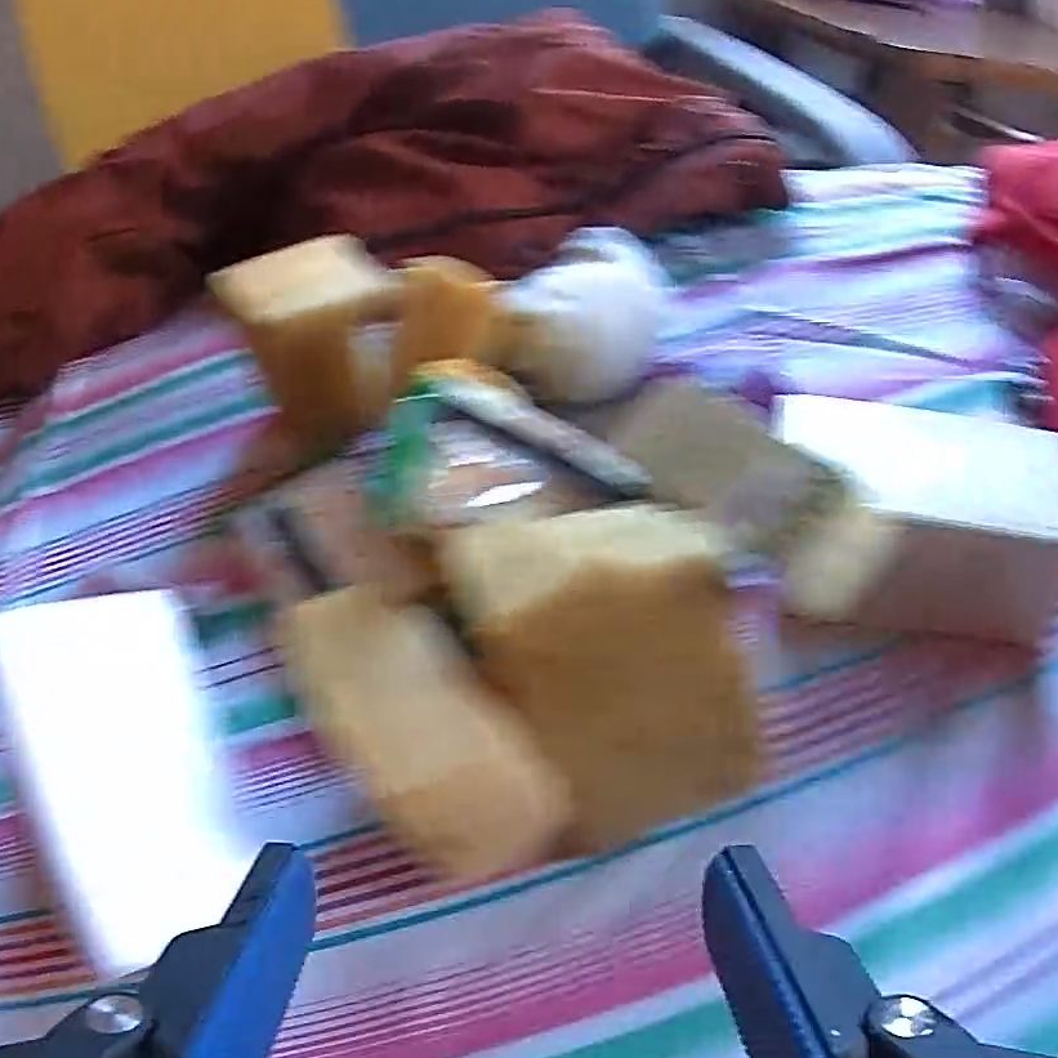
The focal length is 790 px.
A sideways reach starts at the yellow sponge block @ column 599, row 615 and ends at the white foam block @ column 112, row 744. Which image direction is that, left or right?

left

As a shutter curtain closes across the frame starting from the left, which is hidden last, the yellow sponge block @ column 599, row 615 or the white foam block @ column 112, row 744?

the yellow sponge block

